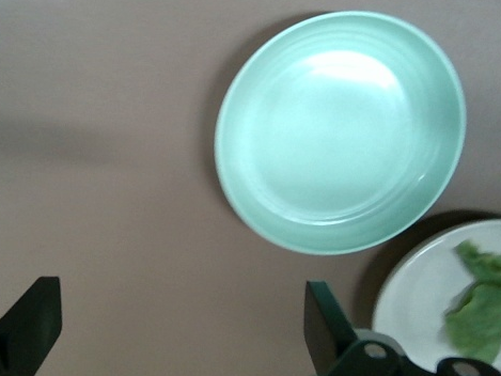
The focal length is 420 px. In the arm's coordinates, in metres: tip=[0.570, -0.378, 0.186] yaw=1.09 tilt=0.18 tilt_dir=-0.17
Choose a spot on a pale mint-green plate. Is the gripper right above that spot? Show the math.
Pale mint-green plate: at (340, 128)
Spot straight below the gripper: (183, 159)
Error right in the image ≈ 0.129 m
Error up in the image ≈ 0.023 m
Image right, in the arm's axes = (cos(yaw), sin(yaw)) = (cos(1.09), sin(1.09)) = (0.462, 0.887)
Image up, in the arm's axes = (-sin(yaw), cos(yaw)) = (-0.887, 0.462)
Move = error right × image right + error up × image up = 0.129 × (0.462, 0.887) + 0.023 × (-0.887, 0.462) = (0.039, 0.125) m
Goal = tip + move = (0.570, -0.378) + (0.039, 0.125) = (0.609, -0.253) m
Distance to move = √(0.039² + 0.125²) = 0.131 m
Lined up (within 0.02 m)? 0.131 ≥ 0.02, so no
